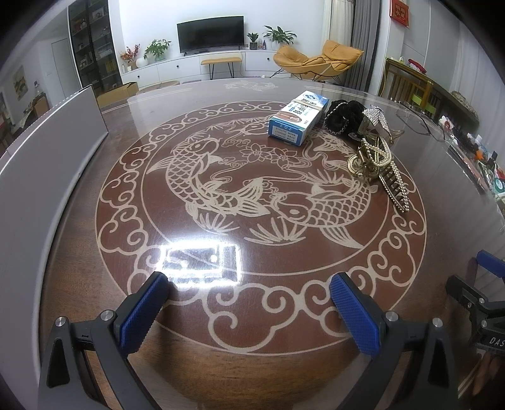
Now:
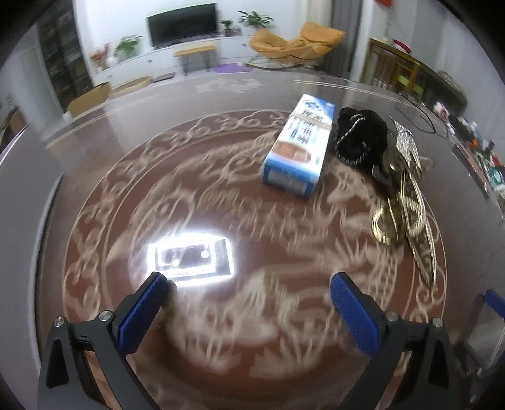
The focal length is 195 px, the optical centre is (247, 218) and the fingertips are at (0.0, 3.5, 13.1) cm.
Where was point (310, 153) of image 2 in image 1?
[301, 119]
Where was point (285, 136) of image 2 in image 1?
[285, 109]
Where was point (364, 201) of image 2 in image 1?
[344, 154]
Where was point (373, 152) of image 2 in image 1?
[351, 123]
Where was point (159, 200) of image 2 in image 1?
[194, 142]
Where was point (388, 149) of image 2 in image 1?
[363, 121]
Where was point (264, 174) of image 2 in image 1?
[269, 130]
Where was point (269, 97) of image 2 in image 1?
[282, 95]
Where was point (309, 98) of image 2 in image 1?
[309, 93]
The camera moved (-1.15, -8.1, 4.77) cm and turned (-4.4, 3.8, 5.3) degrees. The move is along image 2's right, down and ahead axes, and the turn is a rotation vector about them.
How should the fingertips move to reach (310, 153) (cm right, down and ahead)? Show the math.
Same point in image 1: (301, 119)
Lens distortion: too large to triangulate
Estimated depth ~ 13.7 cm
Right of the camera ~ 4.8 cm
Down from the camera ~ -5.0 cm
From the fingertips = (right, down, depth) - fingertips = (4.8, -5.0, 13.7) - (0.0, 3.5, 13.1) = (4.8, -8.5, 0.6) cm
Between the fingers? no
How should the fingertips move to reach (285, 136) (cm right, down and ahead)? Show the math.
Same point in image 1: (285, 109)
Lens distortion: too large to triangulate
Estimated depth ~ 14.6 cm
Right of the camera ~ 3.1 cm
Down from the camera ~ -6.7 cm
From the fingertips = (right, down, depth) - fingertips = (3.1, -6.7, 14.6) - (0.0, 3.5, 13.1) = (3.1, -10.2, 1.5) cm
Between the fingers? no
